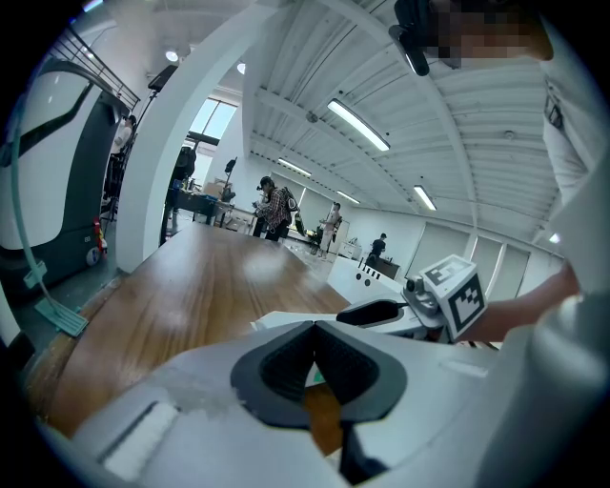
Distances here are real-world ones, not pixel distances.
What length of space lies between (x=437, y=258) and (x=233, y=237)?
5053 millimetres

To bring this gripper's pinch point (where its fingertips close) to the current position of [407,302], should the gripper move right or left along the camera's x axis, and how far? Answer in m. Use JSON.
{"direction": "right", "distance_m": 0.138}

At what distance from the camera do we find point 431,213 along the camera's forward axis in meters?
3.658

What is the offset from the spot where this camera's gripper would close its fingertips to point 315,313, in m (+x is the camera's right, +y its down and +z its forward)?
(0.009, 0.117, 0.236)

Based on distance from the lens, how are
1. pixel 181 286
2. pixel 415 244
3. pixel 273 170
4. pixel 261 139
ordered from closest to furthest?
pixel 181 286, pixel 261 139, pixel 415 244, pixel 273 170

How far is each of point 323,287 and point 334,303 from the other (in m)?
0.102

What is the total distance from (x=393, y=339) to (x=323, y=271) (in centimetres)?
339.6

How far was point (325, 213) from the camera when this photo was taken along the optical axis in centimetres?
496.7

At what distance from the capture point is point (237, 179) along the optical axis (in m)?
4.879

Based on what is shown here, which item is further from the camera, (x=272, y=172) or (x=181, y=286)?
(x=272, y=172)

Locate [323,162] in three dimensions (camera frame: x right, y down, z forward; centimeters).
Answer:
(45.0, -246.0, 387.9)

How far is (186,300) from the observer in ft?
0.704

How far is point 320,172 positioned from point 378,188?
1.884m

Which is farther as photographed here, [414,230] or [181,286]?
[414,230]

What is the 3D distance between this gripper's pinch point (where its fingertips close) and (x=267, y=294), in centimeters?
27.8

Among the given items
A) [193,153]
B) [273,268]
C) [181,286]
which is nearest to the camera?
[181,286]

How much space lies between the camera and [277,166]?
4.894 m

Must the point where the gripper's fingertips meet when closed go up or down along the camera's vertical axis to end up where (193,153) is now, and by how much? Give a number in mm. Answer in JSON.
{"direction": "up", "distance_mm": 1840}

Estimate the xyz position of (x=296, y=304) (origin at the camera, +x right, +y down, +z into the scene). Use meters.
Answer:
(-0.029, 0.152, 0.358)

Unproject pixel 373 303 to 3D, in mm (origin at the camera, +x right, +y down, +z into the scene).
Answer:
(105, 93, 213)

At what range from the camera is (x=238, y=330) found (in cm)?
21.2

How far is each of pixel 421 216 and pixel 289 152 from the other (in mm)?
4542

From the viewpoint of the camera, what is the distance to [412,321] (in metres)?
0.138

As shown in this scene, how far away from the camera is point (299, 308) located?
34.6 centimetres

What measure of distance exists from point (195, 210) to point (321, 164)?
3970 millimetres

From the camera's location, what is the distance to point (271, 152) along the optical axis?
4302 millimetres
